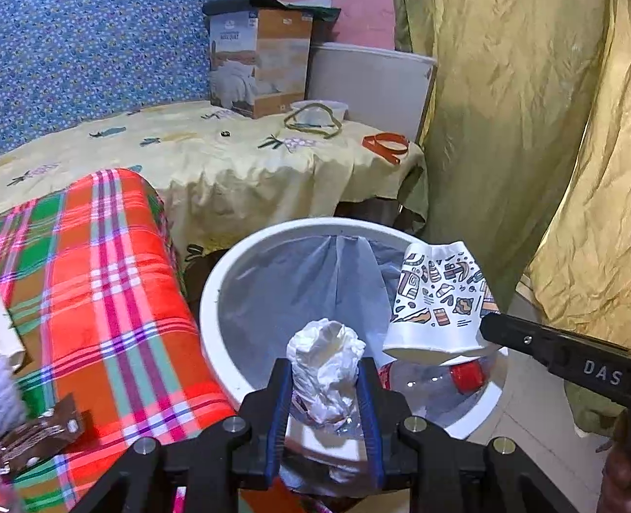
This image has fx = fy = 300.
Determine the distance from point (553, 147) to the bin at (225, 290).
(1) 454 millimeters
(2) 1827 millimeters
(3) 910 millimeters
3

How far does point (285, 76) lie from the point of view of this shot?
(1) 1144 millimeters
(2) 577 millimeters
1

Estimate the distance between the camera and the bin at (225, 290).
(1) 220 millimeters
(2) 466 millimeters
(3) 49 millimeters
(4) 104 millimeters
1

Give me the depth of point (180, 162).
(1) 611 millimeters
(2) 302 millimeters
1

Where along the depth axis is the tissue wad at (325, 376), counting from the camera?
(1) 70 millimeters
(2) 120 millimeters
(3) 24 millimeters
(4) 41 millimeters
2

Which is nearest the camera out of point (554, 313) and point (553, 147)?
(1) point (554, 313)
(2) point (553, 147)
2

